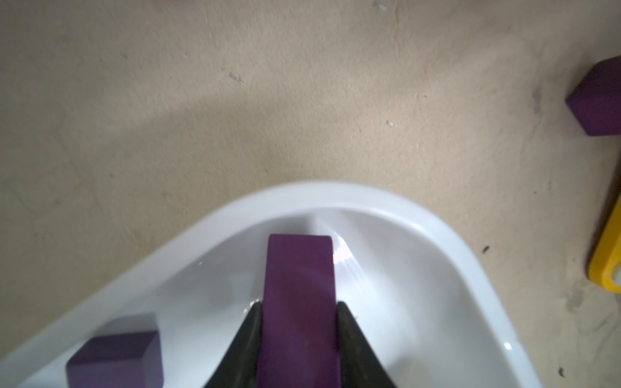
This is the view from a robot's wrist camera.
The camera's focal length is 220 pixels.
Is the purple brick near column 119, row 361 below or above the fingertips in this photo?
below

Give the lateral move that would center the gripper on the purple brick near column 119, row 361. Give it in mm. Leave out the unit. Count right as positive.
-77

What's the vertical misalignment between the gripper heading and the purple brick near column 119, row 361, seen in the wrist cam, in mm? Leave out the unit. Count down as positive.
16

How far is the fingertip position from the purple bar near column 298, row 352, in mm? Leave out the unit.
19

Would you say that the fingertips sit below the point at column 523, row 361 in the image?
no

